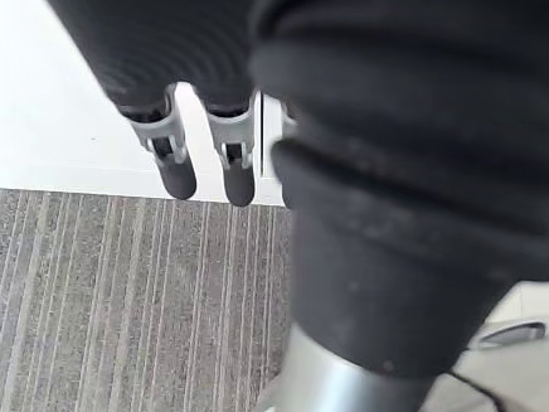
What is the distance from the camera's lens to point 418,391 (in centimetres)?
6.4

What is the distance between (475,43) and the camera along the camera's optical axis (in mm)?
52

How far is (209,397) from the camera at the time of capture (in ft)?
1.77

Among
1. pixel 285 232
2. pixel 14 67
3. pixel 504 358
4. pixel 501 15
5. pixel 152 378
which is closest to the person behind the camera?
pixel 501 15

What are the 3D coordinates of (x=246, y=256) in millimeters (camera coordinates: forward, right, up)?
(619, -46, -82)

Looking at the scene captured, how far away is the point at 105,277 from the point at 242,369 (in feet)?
0.84

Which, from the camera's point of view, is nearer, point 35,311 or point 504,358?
point 504,358

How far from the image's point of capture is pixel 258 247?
625mm

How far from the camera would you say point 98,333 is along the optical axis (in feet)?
1.85

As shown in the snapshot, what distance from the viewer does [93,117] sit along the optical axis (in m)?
0.48

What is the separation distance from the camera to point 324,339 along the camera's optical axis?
0.07m

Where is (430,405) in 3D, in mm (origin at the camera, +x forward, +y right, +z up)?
(95, 41, -53)

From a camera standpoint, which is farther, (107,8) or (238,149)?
(238,149)

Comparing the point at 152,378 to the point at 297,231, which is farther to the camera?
the point at 152,378

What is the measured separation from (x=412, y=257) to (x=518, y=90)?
2.7 centimetres

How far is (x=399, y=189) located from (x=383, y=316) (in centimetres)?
2.1

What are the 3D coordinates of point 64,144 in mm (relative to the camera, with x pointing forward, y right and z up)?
(527, -276, 80)

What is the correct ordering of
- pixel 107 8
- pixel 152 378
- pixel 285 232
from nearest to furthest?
pixel 107 8 → pixel 152 378 → pixel 285 232

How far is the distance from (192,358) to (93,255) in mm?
223

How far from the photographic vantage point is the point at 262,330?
578 mm

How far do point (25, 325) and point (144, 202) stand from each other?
0.25 metres

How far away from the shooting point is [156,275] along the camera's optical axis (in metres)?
0.60

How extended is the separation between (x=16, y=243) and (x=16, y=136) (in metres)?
0.18
